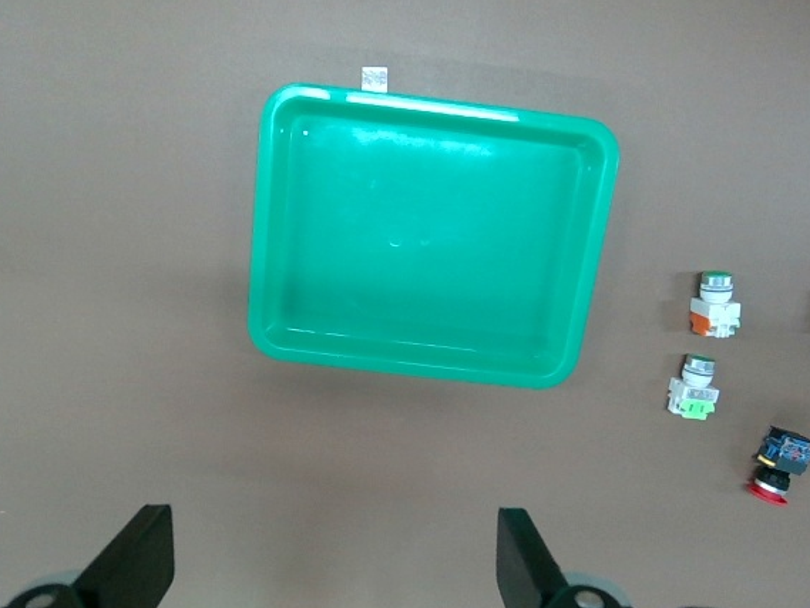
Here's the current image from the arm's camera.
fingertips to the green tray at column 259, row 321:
39.5 cm
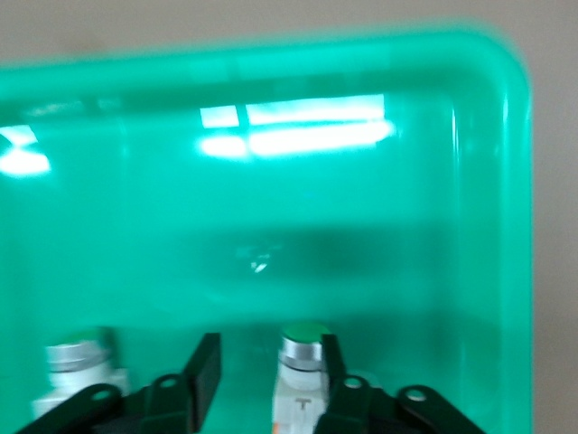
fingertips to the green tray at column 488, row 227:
12.6 cm
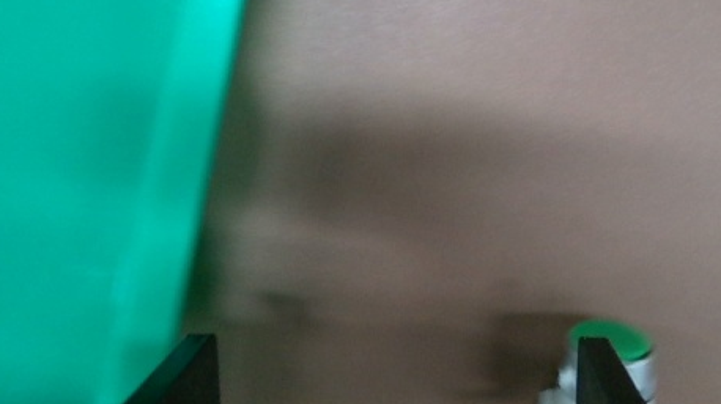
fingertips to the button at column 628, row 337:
7.6 cm
